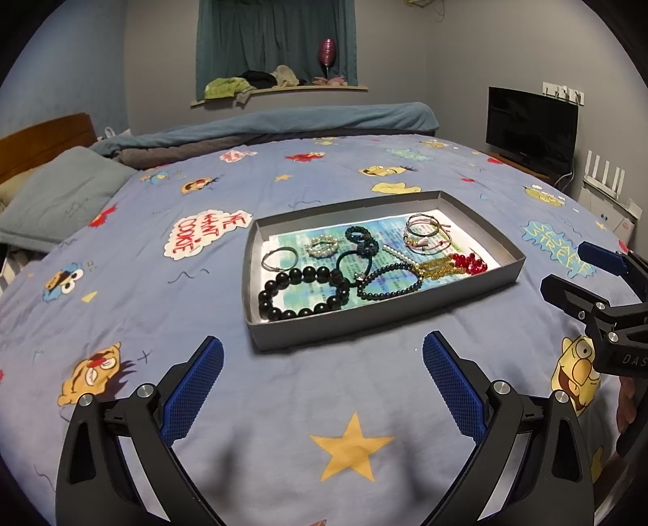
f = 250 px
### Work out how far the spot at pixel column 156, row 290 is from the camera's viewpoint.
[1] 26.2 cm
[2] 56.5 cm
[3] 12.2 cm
1

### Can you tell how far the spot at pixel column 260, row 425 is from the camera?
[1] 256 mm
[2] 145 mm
2

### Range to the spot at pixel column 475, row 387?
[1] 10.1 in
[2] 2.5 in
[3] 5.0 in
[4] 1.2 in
2

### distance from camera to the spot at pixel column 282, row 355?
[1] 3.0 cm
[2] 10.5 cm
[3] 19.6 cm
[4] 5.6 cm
3

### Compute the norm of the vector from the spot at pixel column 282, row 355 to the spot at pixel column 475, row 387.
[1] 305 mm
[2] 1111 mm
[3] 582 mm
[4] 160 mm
4

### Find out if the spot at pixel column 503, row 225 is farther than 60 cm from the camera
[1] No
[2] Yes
1

